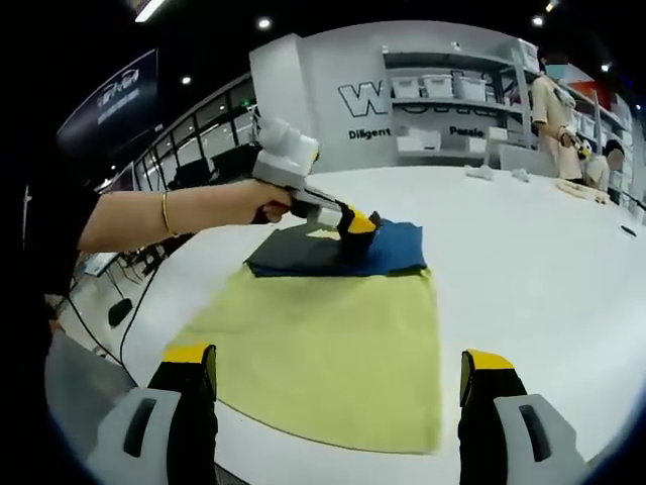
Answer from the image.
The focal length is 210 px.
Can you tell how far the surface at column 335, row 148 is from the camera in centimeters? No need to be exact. Estimated at 254 centimeters.
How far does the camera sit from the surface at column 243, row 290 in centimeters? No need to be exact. Roughly 34 centimeters.
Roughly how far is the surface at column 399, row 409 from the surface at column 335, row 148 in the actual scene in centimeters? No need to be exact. They're about 283 centimeters apart.
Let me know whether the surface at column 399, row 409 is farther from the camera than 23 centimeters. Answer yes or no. no
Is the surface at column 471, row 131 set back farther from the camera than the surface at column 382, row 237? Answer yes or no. yes
